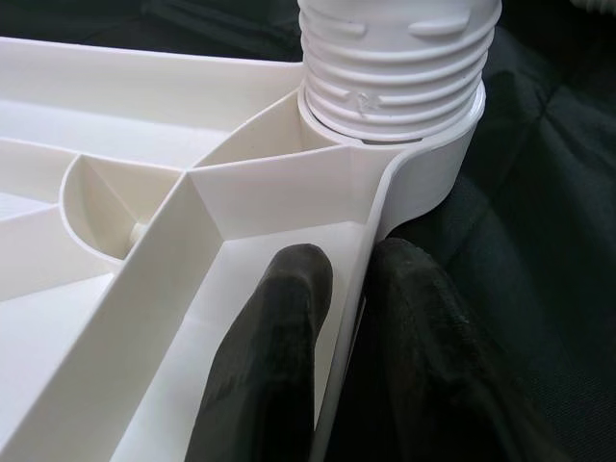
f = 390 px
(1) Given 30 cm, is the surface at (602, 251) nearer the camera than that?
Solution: Yes
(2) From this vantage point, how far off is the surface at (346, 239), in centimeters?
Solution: 13.6 cm
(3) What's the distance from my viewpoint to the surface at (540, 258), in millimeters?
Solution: 134 mm
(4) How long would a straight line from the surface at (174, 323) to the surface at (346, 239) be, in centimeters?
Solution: 6.4 cm
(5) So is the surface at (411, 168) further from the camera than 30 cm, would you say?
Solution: No
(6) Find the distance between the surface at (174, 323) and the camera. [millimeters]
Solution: 132 mm
